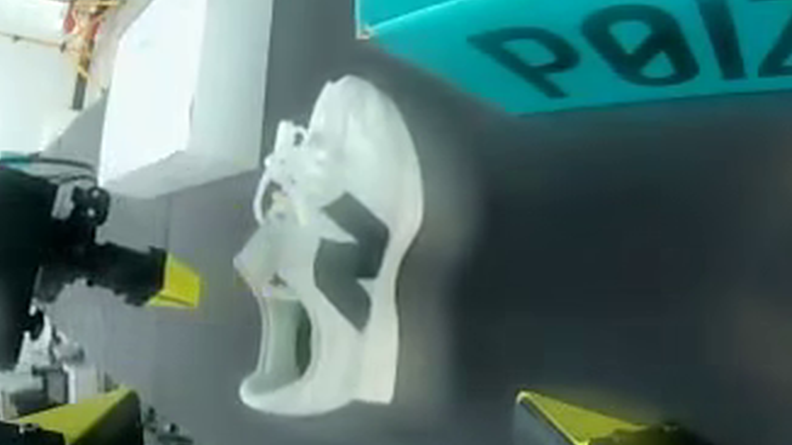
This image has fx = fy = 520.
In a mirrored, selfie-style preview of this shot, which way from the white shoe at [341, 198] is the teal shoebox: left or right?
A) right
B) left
B

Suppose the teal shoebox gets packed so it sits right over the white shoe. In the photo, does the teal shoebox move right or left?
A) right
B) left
B

